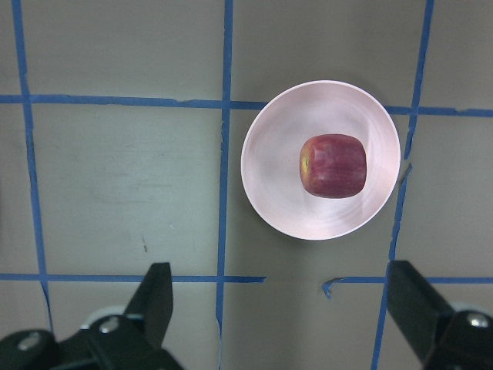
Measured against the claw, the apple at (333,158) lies right.
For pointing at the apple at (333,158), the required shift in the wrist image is up.
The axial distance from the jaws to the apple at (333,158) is twenty-four centimetres.
